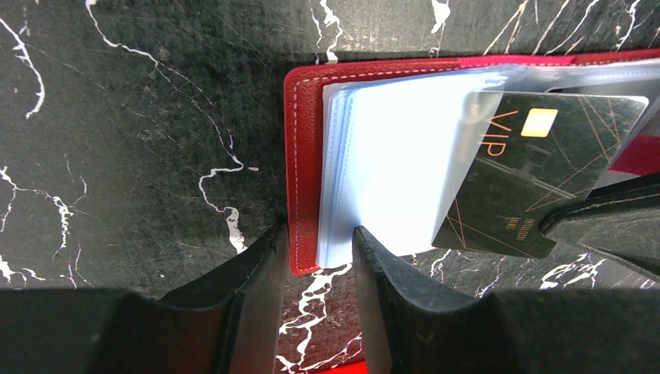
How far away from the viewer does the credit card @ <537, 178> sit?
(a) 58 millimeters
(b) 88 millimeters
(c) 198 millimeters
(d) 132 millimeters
(d)
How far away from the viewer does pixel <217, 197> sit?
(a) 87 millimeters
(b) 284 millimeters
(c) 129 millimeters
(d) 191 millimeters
(c)
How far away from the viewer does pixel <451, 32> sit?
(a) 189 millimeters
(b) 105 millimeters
(b)
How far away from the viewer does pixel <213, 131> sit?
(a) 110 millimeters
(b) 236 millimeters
(a)
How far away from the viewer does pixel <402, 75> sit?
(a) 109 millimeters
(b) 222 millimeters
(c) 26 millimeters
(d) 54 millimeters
(a)
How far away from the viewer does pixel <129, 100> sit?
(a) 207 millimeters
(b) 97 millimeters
(b)
